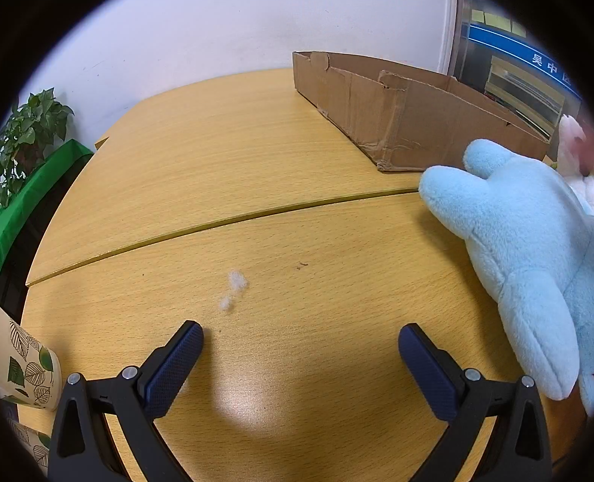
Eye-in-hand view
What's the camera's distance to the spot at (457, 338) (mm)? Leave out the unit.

103

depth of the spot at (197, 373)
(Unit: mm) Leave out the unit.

95

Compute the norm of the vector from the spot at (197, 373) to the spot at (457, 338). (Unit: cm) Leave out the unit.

14.6

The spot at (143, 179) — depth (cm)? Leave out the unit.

20.8

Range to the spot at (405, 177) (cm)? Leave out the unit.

19.7

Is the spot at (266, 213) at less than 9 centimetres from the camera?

No

